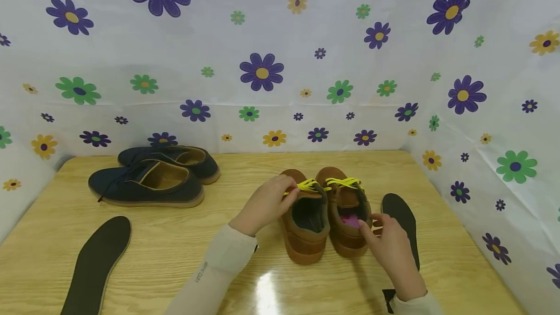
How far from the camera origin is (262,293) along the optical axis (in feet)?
1.447

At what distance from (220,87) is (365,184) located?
0.475 m

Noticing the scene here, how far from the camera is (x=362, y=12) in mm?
483

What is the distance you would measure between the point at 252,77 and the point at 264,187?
0.297 metres

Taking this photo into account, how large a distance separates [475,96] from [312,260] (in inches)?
20.97

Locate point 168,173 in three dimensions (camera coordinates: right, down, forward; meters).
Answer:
(-0.263, 0.041, 0.583)

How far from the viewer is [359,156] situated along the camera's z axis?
0.743 m

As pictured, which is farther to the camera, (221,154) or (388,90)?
(221,154)

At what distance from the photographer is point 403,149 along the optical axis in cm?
77.5

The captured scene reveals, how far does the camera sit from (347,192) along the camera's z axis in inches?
21.20

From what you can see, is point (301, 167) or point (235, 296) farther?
point (301, 167)

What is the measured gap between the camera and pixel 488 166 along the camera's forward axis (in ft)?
1.599

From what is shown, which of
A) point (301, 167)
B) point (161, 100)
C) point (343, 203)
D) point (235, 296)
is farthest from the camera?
point (301, 167)

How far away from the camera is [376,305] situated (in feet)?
1.429

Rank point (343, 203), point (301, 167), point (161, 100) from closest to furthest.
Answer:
point (343, 203)
point (161, 100)
point (301, 167)

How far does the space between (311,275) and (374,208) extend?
24.8 centimetres

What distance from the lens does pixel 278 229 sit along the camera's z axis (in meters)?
0.537

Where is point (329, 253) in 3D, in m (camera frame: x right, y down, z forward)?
(0.107, 0.231, 0.506)

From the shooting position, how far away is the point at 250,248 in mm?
366

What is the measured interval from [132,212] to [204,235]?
17.9 cm

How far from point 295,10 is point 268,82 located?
167 mm

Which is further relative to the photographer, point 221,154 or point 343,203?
point 221,154

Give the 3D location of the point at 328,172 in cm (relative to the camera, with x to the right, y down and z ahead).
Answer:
(12.6, 4.5, 60.9)
